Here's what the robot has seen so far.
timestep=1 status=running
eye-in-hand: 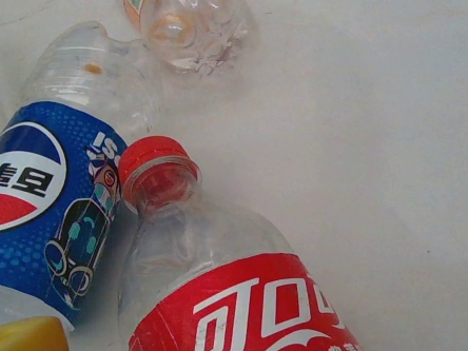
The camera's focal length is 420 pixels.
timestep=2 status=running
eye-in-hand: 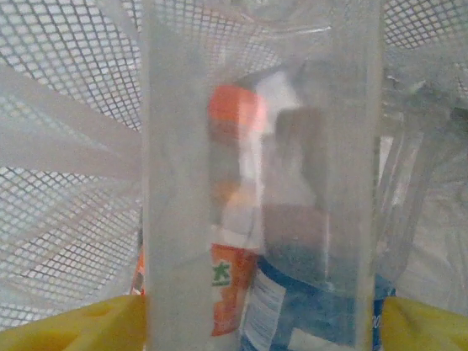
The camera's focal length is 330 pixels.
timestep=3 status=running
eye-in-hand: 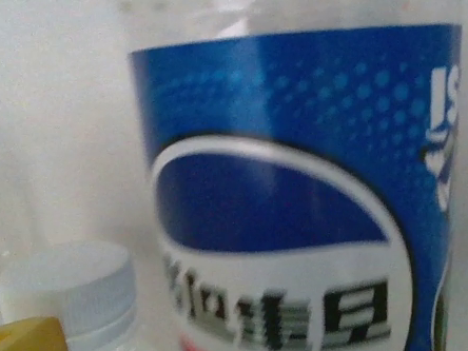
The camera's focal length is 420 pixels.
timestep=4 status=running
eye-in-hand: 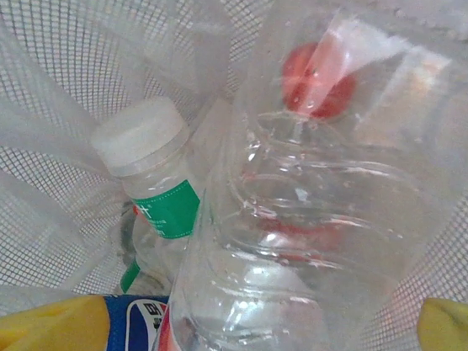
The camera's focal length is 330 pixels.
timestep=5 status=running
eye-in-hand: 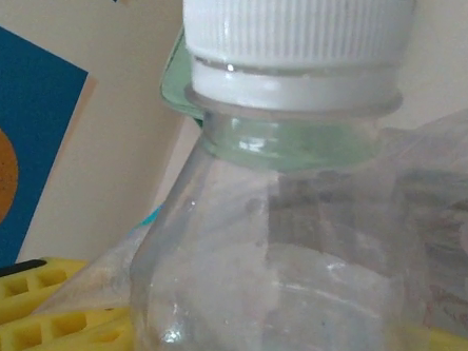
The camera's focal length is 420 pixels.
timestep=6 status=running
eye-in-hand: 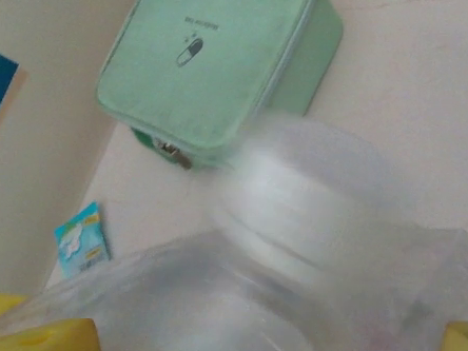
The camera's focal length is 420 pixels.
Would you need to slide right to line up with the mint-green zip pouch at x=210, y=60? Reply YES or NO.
NO

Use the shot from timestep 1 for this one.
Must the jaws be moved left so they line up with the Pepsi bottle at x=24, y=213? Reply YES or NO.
YES

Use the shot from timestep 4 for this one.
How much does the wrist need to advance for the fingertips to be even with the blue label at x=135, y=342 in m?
0.051 m

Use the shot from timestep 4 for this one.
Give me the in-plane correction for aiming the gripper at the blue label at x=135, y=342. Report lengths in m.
left by 0.068 m and down by 0.077 m

